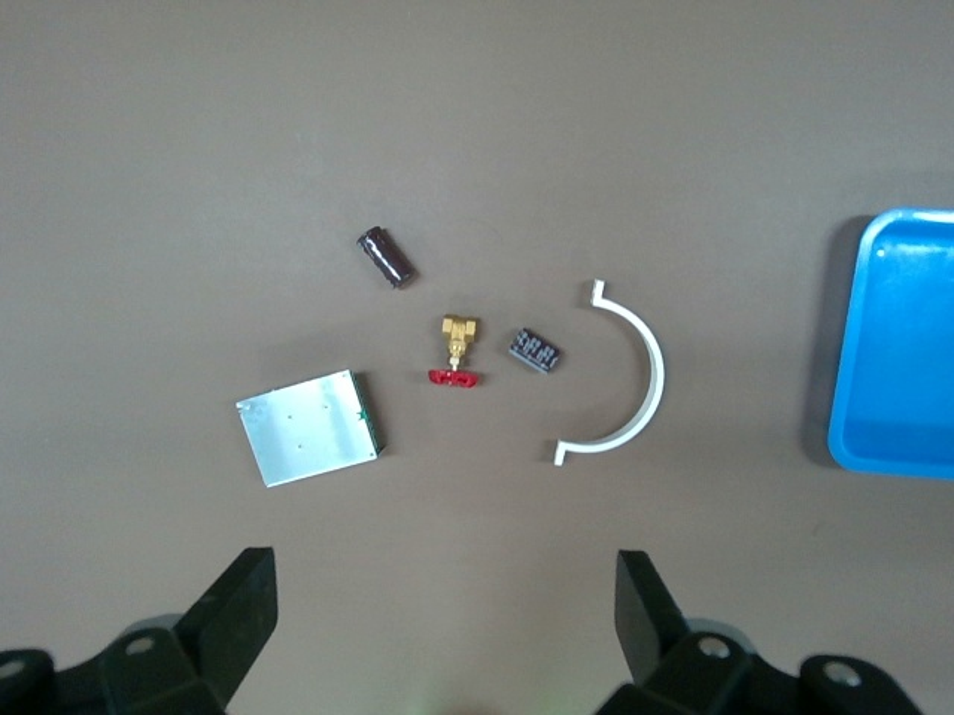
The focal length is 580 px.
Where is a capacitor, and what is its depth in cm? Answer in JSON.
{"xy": [388, 256], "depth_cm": 59.0}
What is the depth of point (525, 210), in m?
0.598
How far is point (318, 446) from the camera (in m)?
0.612
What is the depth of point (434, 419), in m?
0.637
